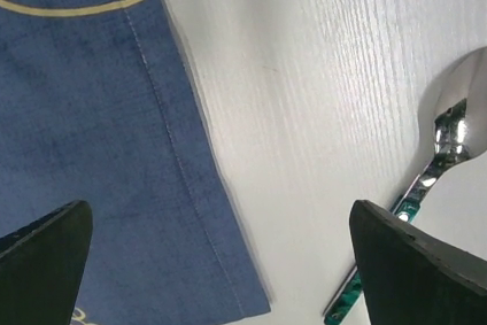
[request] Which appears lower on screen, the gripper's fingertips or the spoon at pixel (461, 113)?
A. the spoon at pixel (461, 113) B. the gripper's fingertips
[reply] B
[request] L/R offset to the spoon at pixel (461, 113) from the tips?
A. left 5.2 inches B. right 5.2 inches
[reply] B
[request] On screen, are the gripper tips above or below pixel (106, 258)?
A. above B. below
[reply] A
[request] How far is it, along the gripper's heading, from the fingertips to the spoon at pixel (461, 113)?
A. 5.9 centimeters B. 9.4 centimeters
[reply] B
